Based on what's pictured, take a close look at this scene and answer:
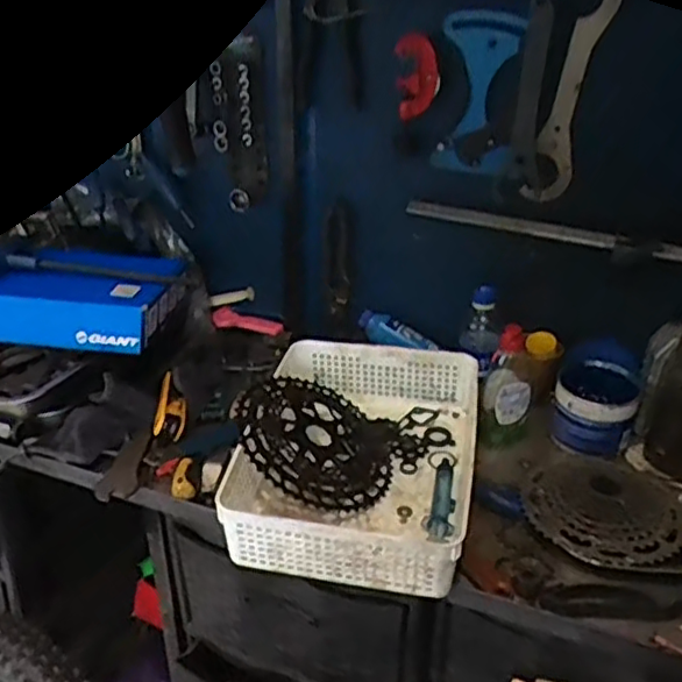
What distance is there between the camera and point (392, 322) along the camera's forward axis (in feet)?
3.584

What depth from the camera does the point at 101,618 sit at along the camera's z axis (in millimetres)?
1371

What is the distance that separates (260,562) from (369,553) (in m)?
0.116

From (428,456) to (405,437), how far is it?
0.044 m

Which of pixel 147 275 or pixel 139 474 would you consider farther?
pixel 147 275

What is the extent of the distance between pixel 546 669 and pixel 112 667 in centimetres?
87.1

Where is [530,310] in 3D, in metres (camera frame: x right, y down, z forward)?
(0.265, -0.043, 1.021)

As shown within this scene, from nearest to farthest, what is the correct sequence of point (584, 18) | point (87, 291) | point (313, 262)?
point (584, 18) → point (87, 291) → point (313, 262)

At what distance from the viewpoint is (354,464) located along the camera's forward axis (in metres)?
0.849

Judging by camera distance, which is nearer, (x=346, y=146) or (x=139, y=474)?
(x=139, y=474)

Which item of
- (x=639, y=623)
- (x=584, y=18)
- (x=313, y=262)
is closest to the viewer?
(x=639, y=623)

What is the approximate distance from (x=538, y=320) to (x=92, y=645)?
3.198 ft

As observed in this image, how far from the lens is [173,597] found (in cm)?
97.9

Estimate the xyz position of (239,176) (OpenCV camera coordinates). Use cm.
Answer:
(-15.1, -24.4, 107.7)

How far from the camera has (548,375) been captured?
40.19 inches

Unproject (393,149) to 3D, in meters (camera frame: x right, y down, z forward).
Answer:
(0.070, -0.253, 0.962)

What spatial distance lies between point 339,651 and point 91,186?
752 millimetres

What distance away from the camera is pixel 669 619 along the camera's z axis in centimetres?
71.8

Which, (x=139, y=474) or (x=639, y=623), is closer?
(x=639, y=623)

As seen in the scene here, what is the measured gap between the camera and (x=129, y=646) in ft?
4.469

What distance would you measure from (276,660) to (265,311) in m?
0.533

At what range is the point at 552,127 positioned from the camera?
0.893m

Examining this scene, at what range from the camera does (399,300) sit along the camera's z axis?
43.00 inches
